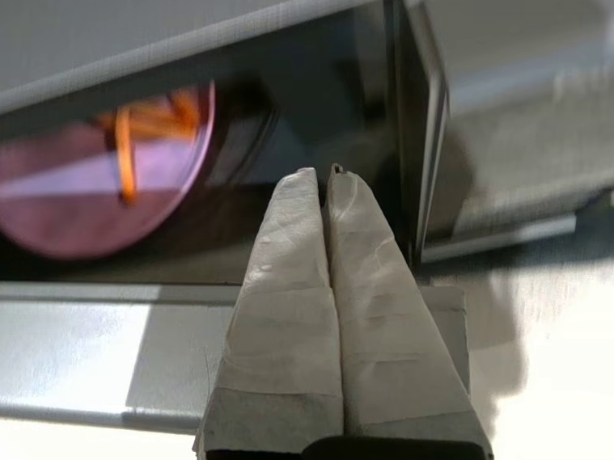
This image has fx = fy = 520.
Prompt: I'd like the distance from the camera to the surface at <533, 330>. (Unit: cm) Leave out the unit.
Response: 35.1

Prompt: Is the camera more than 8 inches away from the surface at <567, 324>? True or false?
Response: True

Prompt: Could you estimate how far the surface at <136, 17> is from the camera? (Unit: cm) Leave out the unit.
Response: 12.3

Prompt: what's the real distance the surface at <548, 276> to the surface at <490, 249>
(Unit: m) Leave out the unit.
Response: 0.039

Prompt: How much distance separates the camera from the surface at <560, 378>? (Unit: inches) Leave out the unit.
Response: 13.5

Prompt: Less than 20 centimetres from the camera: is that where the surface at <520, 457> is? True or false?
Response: False

